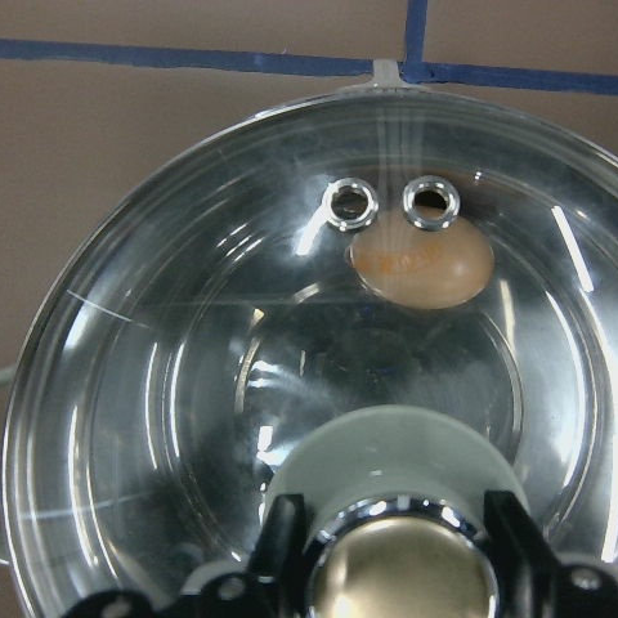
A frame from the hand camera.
Left/right offset of the egg at <420, 269> with respect to the end effector? Answer in a sentence.
Laterally, the egg at <420, 269> lies away from the gripper tips by 1.6 cm to the right.

Up or down relative to the camera picture to get the arm pointing at the egg at <420, 269>? Answer in a sentence.
The gripper, to aim squarely at the egg at <420, 269>, must move in the image up.

